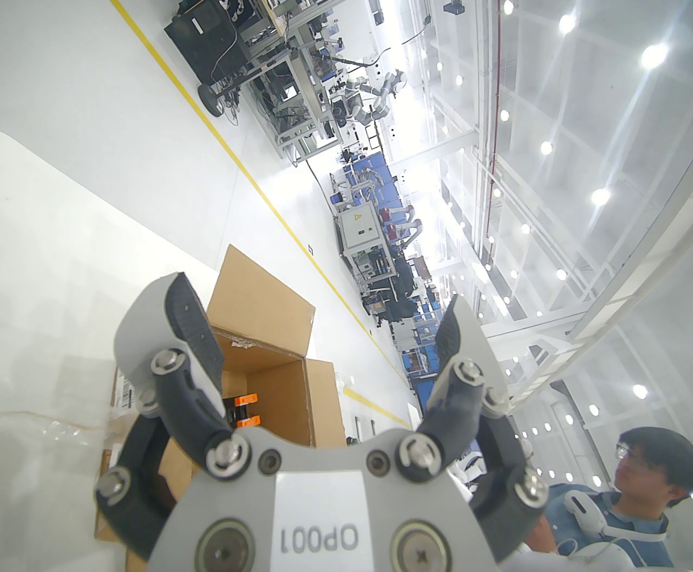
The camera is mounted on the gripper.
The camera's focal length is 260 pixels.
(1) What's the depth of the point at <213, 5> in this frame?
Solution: Around 166.5 centimeters
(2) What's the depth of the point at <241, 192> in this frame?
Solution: Around 216.6 centimeters
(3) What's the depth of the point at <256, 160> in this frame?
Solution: Around 266.7 centimeters
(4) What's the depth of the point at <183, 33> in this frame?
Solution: Around 175.9 centimeters
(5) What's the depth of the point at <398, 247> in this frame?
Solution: Around 492.3 centimeters
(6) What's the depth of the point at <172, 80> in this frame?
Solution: Around 170.6 centimeters
